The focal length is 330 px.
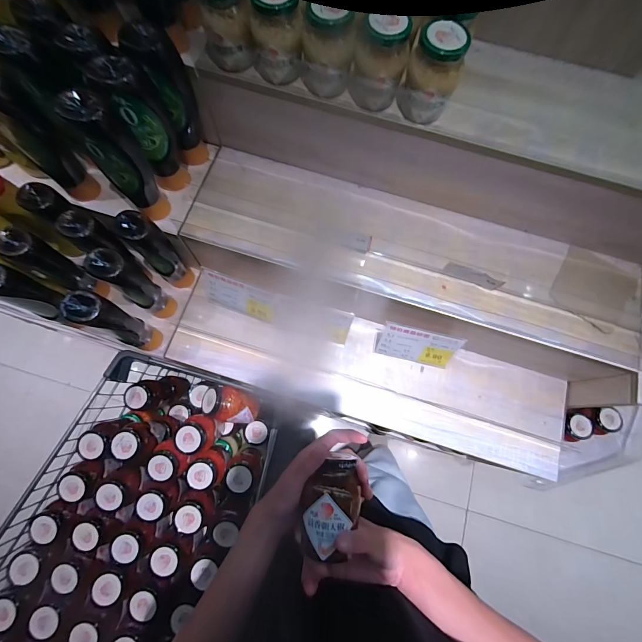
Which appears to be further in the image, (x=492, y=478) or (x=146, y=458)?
(x=492, y=478)

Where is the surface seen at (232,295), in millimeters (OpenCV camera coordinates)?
(-177, -51, 664)

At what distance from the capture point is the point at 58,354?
1629 mm

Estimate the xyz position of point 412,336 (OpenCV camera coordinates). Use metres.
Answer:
(0.172, 0.030, 0.626)

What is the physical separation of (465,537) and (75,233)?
1657 millimetres

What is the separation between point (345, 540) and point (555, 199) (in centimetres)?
59.2

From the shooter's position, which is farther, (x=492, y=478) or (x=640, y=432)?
(x=492, y=478)

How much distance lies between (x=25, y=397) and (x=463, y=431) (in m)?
2.001

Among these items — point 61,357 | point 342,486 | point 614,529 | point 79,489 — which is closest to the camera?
point 342,486

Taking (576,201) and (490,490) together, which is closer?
(576,201)

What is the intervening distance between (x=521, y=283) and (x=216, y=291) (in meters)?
0.563

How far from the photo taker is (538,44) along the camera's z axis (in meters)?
0.517

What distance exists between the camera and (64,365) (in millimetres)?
1622

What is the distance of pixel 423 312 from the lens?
67.8 centimetres

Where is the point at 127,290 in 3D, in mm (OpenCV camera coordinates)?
(-338, -53, 582)

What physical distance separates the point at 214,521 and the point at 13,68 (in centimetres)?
77.1

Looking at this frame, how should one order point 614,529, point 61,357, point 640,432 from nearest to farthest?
point 640,432 < point 614,529 < point 61,357

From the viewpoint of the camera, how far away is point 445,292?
1.879 feet

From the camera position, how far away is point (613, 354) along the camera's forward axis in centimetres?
56.3

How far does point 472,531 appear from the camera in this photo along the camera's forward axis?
1374mm

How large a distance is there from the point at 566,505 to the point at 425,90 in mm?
1709

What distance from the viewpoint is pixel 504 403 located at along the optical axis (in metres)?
0.674

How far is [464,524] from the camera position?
1375 mm
